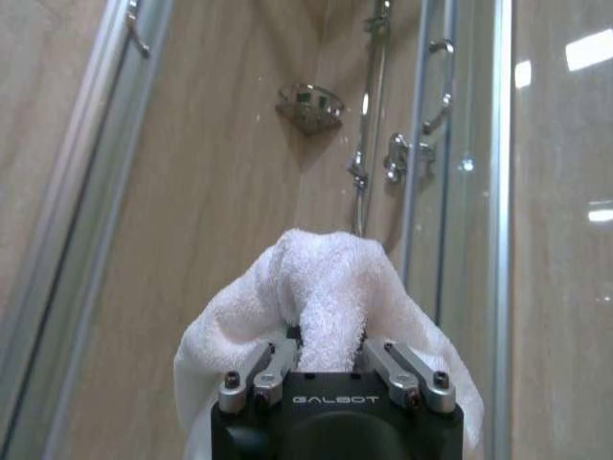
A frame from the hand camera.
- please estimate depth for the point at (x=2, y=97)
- 27.2 in, roughly.
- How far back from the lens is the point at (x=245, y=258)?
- Maybe 39.6 in.
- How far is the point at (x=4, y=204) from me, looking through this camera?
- Approximately 26.9 in.
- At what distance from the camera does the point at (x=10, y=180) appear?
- 27.3 in from the camera.
